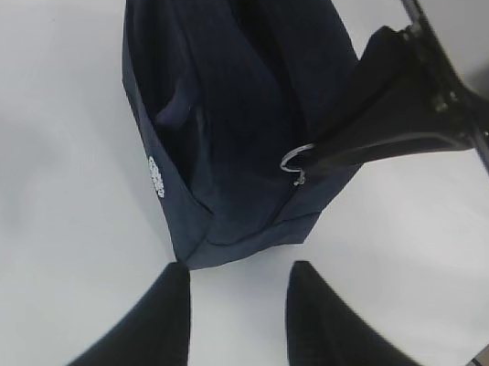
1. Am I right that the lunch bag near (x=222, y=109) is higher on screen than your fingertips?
yes
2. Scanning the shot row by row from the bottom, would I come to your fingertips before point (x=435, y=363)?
no
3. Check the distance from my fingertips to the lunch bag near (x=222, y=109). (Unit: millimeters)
140
